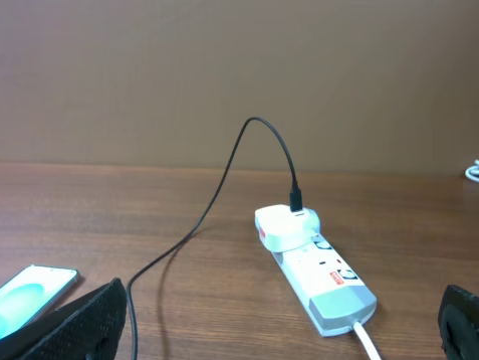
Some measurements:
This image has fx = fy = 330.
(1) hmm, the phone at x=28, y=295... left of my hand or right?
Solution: From what I can see, left.
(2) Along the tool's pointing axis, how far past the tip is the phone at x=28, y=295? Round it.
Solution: Approximately 18 centimetres.
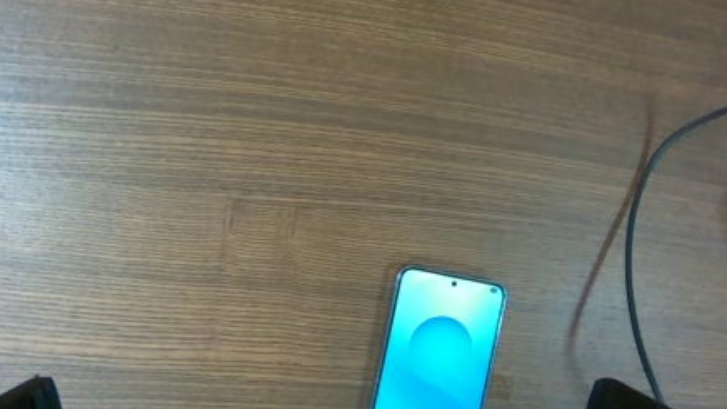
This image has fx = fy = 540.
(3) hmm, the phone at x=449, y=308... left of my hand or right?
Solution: From what I can see, right.
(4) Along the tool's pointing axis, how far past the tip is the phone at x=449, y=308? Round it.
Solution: Approximately 20 centimetres.
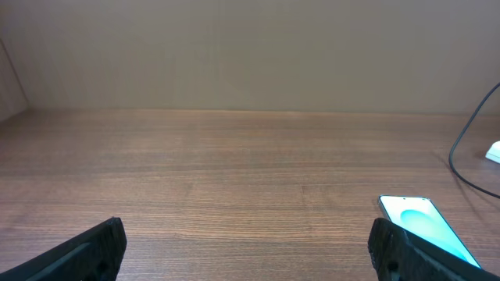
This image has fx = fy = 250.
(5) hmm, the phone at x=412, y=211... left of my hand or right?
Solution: From what I can see, right.
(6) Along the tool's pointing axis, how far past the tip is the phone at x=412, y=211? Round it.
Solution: Approximately 18 centimetres.
